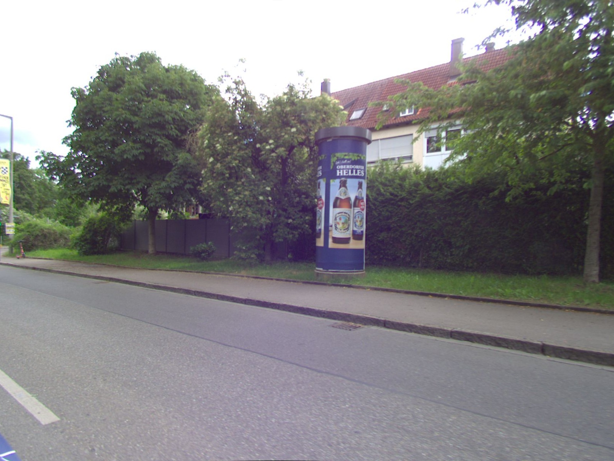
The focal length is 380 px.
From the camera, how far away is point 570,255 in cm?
1020

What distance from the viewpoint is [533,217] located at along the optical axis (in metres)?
10.5

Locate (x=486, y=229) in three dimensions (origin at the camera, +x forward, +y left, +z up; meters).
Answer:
(11.25, -5.06, 0.03)

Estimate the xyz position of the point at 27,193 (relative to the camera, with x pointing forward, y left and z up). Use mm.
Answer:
(59019, 45322, 5837)

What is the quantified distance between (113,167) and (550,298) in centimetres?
1866

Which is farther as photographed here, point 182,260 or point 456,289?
point 182,260

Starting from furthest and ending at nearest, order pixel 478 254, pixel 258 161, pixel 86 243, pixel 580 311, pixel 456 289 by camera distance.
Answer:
pixel 86 243
pixel 258 161
pixel 478 254
pixel 456 289
pixel 580 311

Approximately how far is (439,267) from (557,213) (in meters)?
3.38

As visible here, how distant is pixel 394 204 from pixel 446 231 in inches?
72.1

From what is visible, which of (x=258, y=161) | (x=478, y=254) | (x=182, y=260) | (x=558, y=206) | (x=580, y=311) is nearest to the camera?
(x=580, y=311)

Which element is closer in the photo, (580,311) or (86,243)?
(580,311)

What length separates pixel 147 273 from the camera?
14.7m

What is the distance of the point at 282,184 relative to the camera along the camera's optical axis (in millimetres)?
14728

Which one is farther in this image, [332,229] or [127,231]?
[127,231]

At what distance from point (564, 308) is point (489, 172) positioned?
3587 mm

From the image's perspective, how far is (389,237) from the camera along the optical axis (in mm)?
12962

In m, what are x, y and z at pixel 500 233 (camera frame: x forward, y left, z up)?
(10.99, -5.34, -0.07)

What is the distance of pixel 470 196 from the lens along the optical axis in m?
11.4

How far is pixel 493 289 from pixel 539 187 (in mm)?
3439

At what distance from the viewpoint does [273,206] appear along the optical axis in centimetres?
1502

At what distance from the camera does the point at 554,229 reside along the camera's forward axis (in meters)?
10.2

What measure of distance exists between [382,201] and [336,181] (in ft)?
10.1

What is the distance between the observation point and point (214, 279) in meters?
12.3
